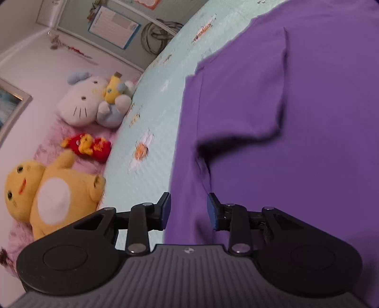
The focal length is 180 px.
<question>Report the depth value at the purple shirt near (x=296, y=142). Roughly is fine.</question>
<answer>13 cm.</answer>
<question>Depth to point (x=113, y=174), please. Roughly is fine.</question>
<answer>68 cm.</answer>
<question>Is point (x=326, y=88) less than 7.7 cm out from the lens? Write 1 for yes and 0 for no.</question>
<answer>0</answer>
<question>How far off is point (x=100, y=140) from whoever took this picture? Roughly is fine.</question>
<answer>108 cm.</answer>
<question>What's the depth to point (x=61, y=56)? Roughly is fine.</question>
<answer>137 cm.</answer>
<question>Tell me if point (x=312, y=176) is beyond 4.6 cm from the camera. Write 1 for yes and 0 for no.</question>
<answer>1</answer>
